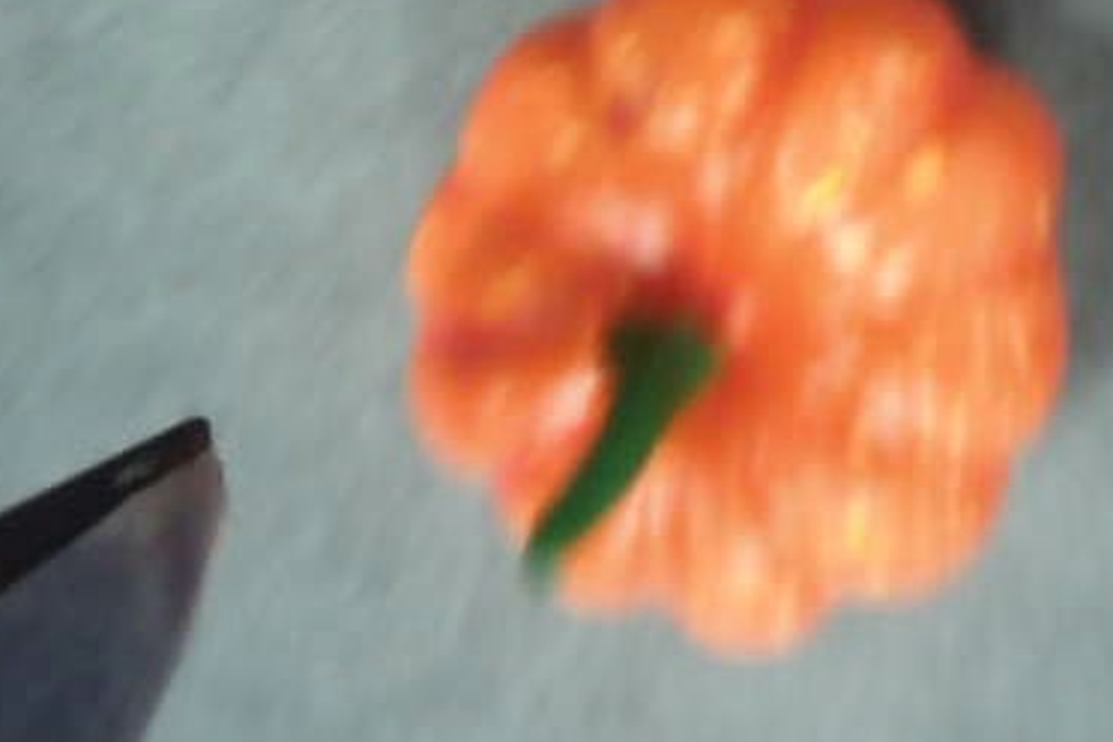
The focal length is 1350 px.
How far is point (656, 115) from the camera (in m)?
0.150
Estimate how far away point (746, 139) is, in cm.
14.8
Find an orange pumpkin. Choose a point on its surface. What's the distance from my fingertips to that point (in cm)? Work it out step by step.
Where the fingertips would meet: at (695, 456), depth: about 13.4 cm
Orange pumpkin: at (737, 288), depth: about 15.1 cm
Ahead = object depth - fingertip depth = 15.1 - 13.4 = 1.7 cm
Right of the fingertips: about 0.5 cm
Down from the fingertips: about -1.5 cm
Total distance = sqrt(ahead^2 + right^2 + down^2) = sqrt(1.7^2 + 0.5^2 + (-1.5)^2) = 2.3 cm
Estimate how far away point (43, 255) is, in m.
0.218
